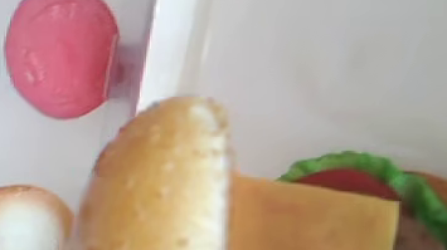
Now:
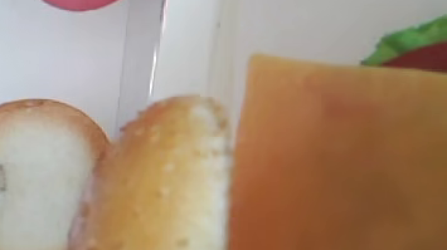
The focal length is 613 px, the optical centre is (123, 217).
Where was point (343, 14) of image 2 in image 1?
[262, 141]
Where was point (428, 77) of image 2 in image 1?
[328, 192]
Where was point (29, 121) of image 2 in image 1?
[17, 203]
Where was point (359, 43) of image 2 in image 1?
[274, 161]
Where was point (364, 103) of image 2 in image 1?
[291, 204]
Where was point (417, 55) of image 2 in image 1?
[316, 176]
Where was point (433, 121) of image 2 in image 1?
[332, 216]
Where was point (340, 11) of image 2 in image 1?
[261, 139]
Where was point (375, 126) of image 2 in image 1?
[299, 218]
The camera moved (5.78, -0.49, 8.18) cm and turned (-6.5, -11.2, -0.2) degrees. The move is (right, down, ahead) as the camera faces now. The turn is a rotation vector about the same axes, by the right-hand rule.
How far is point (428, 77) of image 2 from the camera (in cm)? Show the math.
Same point in image 1: (328, 192)
Lens distortion: small
With the camera's turn undone = (328, 192) rotated by (6.5, 11.2, 0.2) degrees = (476, 117)
Shift in x = 476 − 428 = 48 px
Pixels from centre = 476 − 123 = 353 px
Depth = (focal length × move right − pixels from centre × move ahead) / shift = (613 × 5.78 − 353 × 8.18) / 48 = (3543.14 − 2887.54) / 48 = 655.6 / 48 = 13.7 cm
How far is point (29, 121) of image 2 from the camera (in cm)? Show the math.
Same point in image 1: (17, 203)
Lens distortion: small
With the camera's turn undone = (17, 203) rotated by (6.5, 11.2, 0.2) degrees = (138, 133)
Shift in x = 138 − 29 = 109 px
Pixels from centre = 138 − 123 = 15 px
Depth = (focal length × move right − pixels from centre × move ahead) / shift = (613 × 5.78 − 15 × 8.18) / 109 = (3543.14 − 122.7) / 109 = 3420.44 / 109 = 31.4 cm
